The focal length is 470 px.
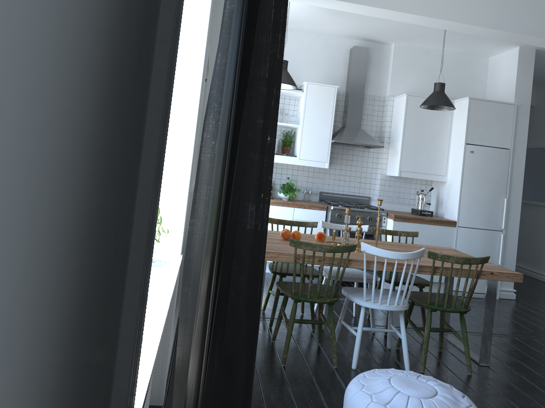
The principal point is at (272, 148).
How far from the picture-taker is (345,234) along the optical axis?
3.69 metres

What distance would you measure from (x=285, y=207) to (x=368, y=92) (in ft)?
6.50

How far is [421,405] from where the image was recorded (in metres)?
1.93

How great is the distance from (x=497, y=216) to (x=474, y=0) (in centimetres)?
275

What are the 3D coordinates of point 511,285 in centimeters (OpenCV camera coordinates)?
(291, 168, 571)

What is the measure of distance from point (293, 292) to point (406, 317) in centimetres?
103

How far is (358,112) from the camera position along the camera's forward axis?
20.0 feet

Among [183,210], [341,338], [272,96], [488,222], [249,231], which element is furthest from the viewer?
[488,222]

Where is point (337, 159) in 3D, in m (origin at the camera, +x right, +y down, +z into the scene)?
(0.86, 0.15, 6.24)

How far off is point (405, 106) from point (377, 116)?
21.9 inches

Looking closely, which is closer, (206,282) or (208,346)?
(208,346)

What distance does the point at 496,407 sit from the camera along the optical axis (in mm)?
2793

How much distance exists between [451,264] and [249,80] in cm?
318

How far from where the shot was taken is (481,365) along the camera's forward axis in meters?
3.44

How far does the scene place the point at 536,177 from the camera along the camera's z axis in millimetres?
7533

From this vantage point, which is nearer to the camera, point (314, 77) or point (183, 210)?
point (183, 210)

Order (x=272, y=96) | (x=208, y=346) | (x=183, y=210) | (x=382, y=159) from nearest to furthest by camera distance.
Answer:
(x=208, y=346) < (x=272, y=96) < (x=183, y=210) < (x=382, y=159)

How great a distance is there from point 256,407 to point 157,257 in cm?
98

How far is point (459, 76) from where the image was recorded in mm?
6349

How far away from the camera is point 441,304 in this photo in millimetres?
3326

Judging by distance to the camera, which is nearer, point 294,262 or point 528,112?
point 294,262

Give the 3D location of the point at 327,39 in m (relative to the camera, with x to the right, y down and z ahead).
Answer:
(0.74, -1.45, 6.26)

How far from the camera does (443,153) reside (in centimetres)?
589
